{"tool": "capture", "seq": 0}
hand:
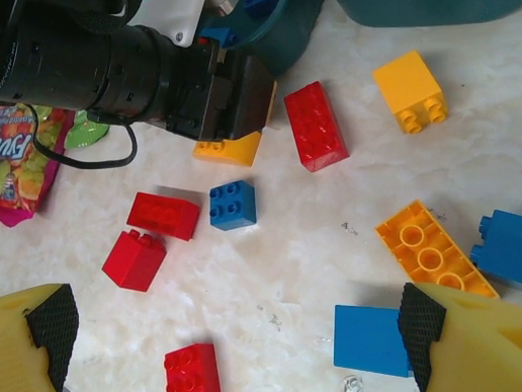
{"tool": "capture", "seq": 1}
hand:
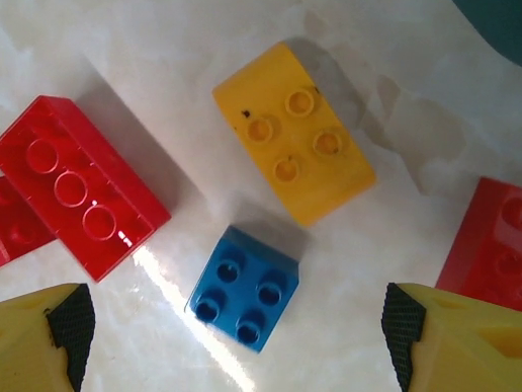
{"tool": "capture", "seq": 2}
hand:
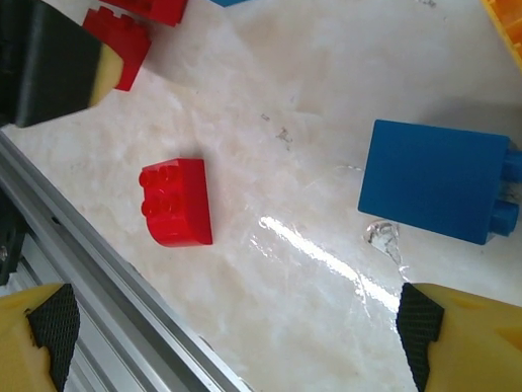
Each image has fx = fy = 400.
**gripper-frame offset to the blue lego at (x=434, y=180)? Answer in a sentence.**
In the tool frame, the blue lego at (x=434, y=180) is offset from the fingertips by 5.9 cm right, 1.3 cm up and 3.5 cm forward.

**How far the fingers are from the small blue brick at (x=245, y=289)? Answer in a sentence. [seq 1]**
The straight-line distance between the gripper tips and the small blue brick at (x=245, y=289) is 4.7 cm.

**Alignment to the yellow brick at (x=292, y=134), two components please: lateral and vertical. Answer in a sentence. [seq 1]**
To center the yellow brick at (x=292, y=134) on the tool axis, the gripper moves 1.8 cm right and 2.0 cm up.

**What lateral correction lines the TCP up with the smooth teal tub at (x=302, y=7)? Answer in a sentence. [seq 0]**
Centering the tool tip on the smooth teal tub at (x=302, y=7) calls for a sideways translation of 5.5 cm right.

